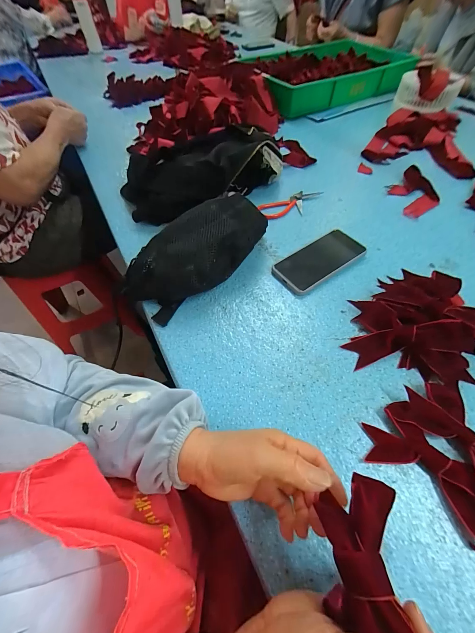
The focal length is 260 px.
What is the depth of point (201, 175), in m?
0.506
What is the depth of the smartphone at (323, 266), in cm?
45.1
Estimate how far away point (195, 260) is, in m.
0.381
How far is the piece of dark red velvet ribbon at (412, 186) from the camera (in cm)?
56.7
